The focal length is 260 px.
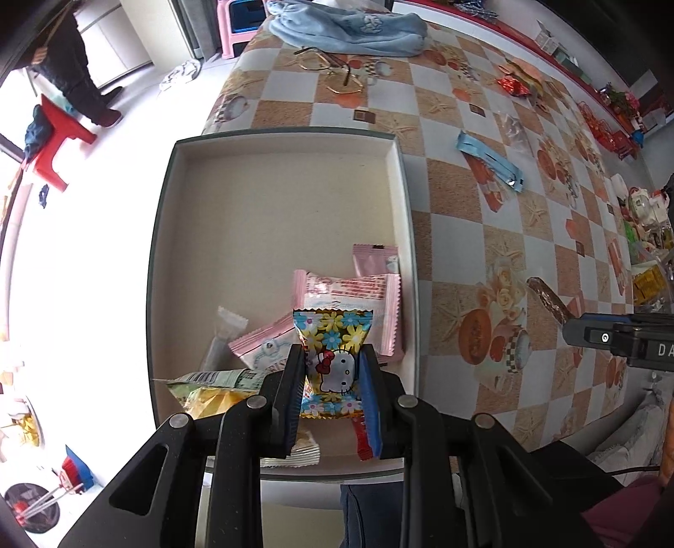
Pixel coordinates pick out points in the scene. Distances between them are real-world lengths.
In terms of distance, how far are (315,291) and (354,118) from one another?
0.195 metres

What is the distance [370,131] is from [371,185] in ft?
0.167

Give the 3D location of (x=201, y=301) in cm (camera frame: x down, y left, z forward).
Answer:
(1.3, 11.0, 20.0)

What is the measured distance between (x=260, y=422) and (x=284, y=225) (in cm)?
17.3

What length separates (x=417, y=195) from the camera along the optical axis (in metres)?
0.230

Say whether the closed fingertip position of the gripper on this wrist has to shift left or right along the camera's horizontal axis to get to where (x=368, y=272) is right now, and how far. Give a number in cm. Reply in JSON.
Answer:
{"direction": "right", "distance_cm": 2.9}

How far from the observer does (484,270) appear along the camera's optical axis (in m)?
0.224

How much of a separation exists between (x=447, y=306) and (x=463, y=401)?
0.308 ft

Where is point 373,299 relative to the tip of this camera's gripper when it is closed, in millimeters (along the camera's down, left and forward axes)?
(-25, -29, 51)

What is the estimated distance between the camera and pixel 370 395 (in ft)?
0.280

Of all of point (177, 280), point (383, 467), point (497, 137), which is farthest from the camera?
point (497, 137)

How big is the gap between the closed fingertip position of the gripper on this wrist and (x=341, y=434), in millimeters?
107

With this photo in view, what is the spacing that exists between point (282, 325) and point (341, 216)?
0.343 feet

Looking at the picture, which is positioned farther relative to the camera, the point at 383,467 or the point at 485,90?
the point at 485,90

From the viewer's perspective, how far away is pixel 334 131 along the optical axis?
0.201m

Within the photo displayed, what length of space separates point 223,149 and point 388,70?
24.8 cm

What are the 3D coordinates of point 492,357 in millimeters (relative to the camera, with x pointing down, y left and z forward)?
(70, -157, 213)

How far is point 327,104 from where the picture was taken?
0.241 metres

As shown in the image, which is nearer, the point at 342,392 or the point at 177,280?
the point at 342,392

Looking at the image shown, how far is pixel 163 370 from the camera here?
176 mm

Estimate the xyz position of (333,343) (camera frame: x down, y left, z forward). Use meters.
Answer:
(0.026, -0.001, 0.115)

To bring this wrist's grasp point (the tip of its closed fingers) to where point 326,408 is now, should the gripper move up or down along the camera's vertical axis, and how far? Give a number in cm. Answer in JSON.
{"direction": "down", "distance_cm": 2.2}

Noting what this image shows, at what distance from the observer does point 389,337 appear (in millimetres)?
177

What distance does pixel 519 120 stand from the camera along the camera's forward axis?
237 millimetres

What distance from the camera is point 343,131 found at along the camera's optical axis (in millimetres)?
201

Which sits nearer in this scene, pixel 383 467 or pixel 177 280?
pixel 383 467

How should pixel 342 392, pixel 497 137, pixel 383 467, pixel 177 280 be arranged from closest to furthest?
pixel 342 392 < pixel 383 467 < pixel 177 280 < pixel 497 137
